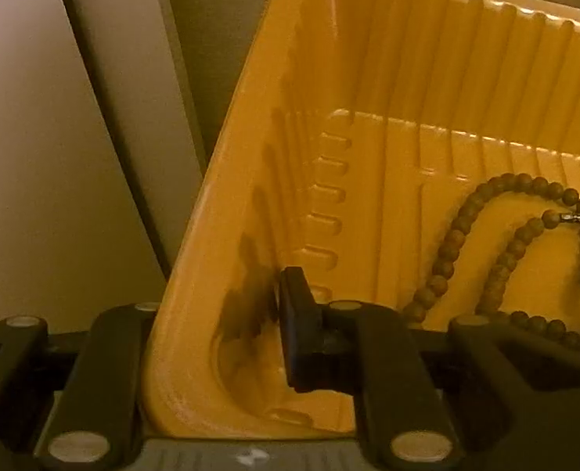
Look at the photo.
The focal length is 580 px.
The straight-line distance between the orange plastic tray at column 423, row 66 and the surface at column 475, row 253 is 84 millimetres.
The depth at the surface at column 528, row 56 is 230 millimetres.
Relative to the camera, the orange plastic tray at column 423, row 66 sits at a depth of 240 millimetres.
